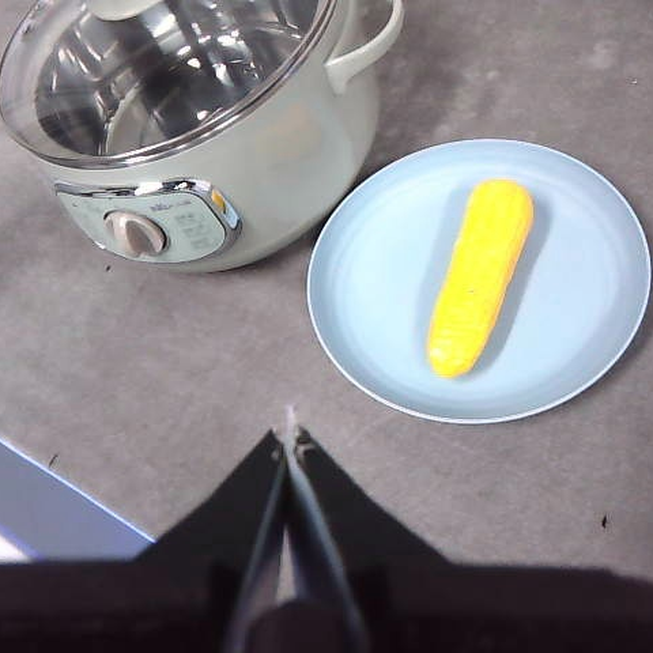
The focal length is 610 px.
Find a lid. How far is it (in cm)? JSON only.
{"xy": [109, 91], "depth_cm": 47.4}
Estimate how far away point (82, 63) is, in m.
0.455
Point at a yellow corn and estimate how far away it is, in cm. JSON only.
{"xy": [499, 211], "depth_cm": 36.8}
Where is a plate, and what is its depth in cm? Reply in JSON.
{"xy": [578, 293], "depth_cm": 36.7}
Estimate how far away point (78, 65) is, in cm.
45.4
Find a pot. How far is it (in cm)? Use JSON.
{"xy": [197, 129], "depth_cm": 33.3}
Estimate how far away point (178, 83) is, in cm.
50.2
